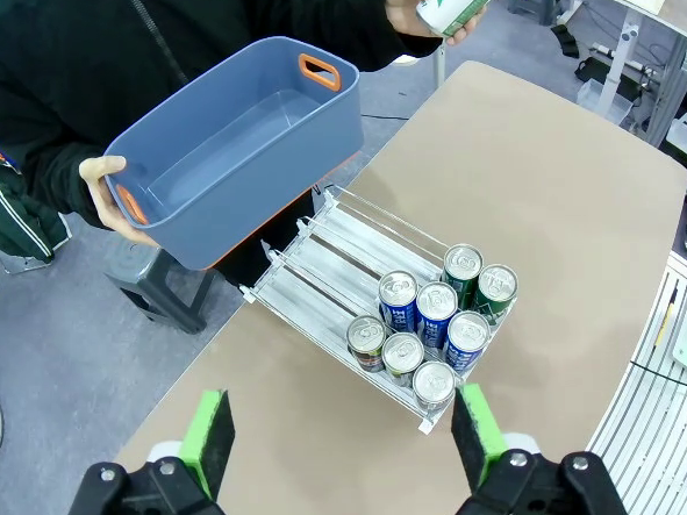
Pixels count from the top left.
**Camera-to-point at <141, 35> range?**
The depth is 1.6 ft.

**distance from camera to the point at <105, 459>?**
About 4.8 ft from the camera.

**From the camera, how far is the point at <577, 344>?**
Somewhere near 1.9 ft.

